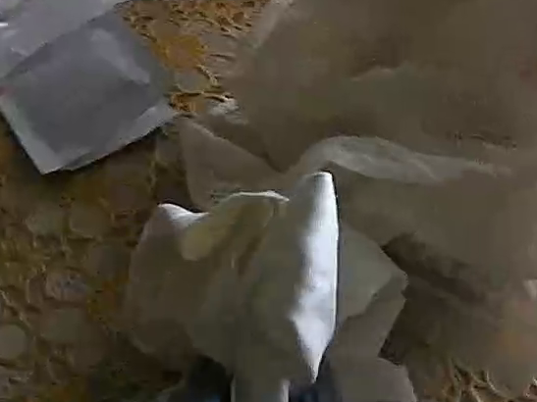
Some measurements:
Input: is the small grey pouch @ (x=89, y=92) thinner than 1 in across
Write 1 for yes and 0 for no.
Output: 0
